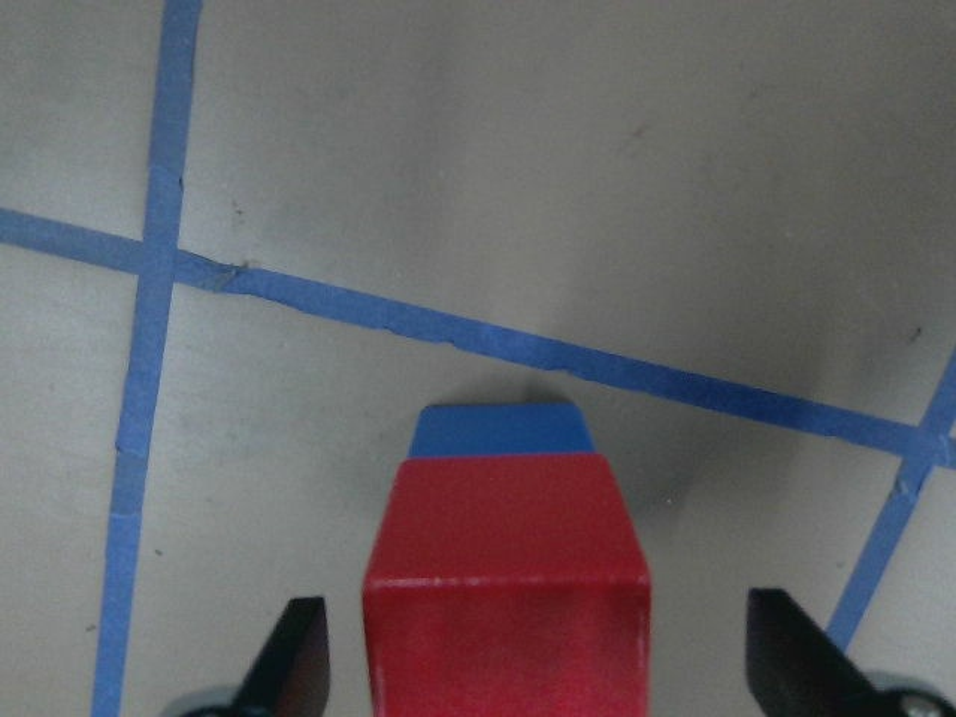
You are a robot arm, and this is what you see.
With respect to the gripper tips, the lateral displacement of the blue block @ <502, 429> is 0.6 cm to the left.
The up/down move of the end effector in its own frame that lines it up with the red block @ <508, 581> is 2.4 cm up.
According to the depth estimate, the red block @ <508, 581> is 11.9 cm from the camera.
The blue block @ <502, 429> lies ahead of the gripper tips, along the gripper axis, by 3.6 cm.
